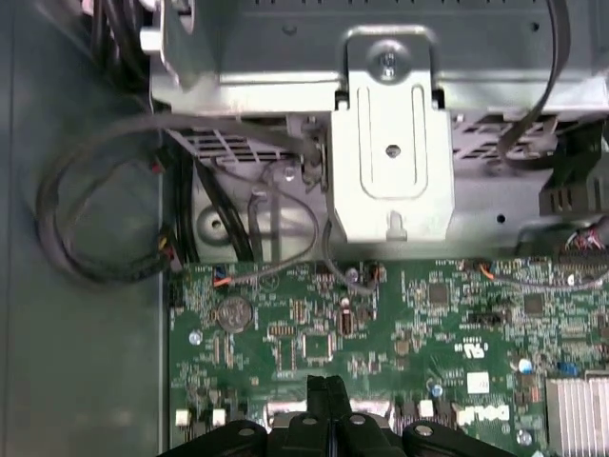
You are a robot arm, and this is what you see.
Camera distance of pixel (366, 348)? 0.225 m
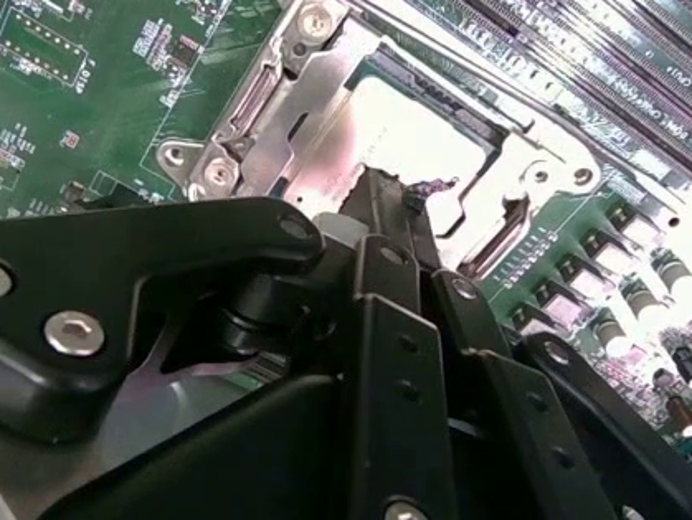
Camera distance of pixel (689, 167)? 0.173 m
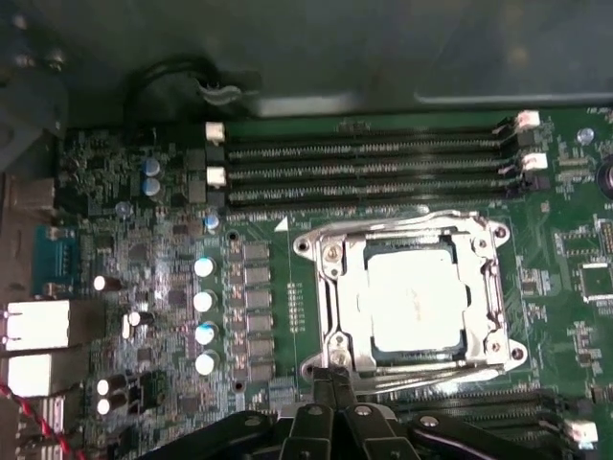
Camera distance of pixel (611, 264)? 0.180 m
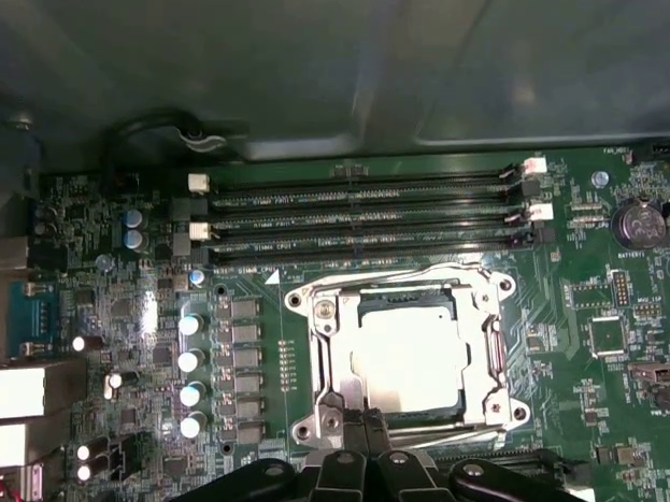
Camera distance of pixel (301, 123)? 0.169 m
